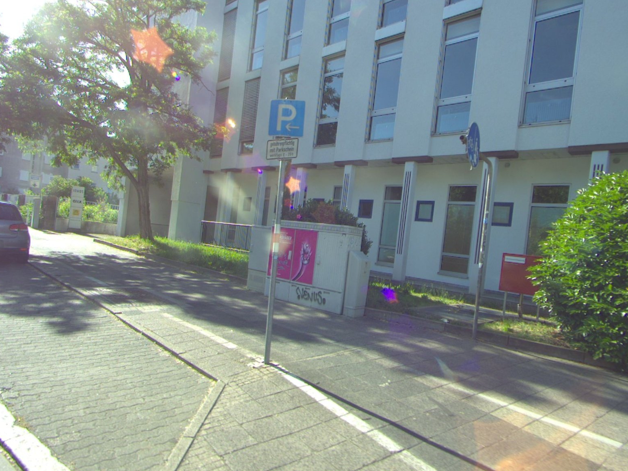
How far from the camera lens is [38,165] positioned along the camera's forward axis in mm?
76247

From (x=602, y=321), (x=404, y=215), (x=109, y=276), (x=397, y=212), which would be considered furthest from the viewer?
(x=397, y=212)

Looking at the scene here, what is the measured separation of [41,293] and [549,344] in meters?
8.63

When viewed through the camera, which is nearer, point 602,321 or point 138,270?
point 602,321

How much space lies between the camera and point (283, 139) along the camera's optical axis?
451 cm

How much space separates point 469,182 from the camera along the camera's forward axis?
1192 centimetres

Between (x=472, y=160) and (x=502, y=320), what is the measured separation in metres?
3.71

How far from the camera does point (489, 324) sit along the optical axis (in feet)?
22.9

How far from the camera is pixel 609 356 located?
5403 mm

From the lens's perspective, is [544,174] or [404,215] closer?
[544,174]

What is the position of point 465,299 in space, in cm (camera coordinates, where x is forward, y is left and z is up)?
(987, -379, -154)

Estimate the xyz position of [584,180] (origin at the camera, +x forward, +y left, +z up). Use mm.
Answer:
(9881, -6754, 1333)

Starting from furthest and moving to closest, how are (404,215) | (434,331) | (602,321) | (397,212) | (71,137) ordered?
(71,137), (397,212), (404,215), (434,331), (602,321)

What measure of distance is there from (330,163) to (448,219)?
15.1 ft

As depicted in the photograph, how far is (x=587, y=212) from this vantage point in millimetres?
6723

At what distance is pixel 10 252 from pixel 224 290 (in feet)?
17.1

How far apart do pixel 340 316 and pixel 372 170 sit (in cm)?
828

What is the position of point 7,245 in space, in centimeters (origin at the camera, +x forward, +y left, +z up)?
(950, 713, -24)

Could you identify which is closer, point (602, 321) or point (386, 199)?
point (602, 321)

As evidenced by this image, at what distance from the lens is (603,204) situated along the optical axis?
6.11 m

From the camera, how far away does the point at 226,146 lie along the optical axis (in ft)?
62.2

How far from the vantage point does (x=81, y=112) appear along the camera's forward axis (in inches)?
600

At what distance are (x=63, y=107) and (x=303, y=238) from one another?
37.5 feet
